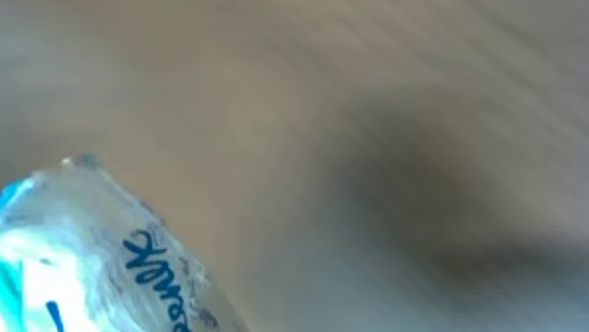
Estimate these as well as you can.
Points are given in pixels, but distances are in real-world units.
- how far between the point at (x=493, y=50) and the point at (x=323, y=182)
Tell me briefly.
- 52 millimeters
- Please give distance of the point at (x=546, y=82) from the point at (x=453, y=206). Tell me briefly.
- Roughly 30 millimeters in a straight line.
- Estimate how far from the lens the point at (x=127, y=301) is. Tell me briefly.
- Depth: 85 millimeters.
- The point at (x=493, y=50): more than 200 millimeters from the lens or not? Reply YES or NO.
- NO
- Please tell me the depth of the point at (x=546, y=82) as seen from the camera. Tell me briefly.
- It's about 120 millimeters away.
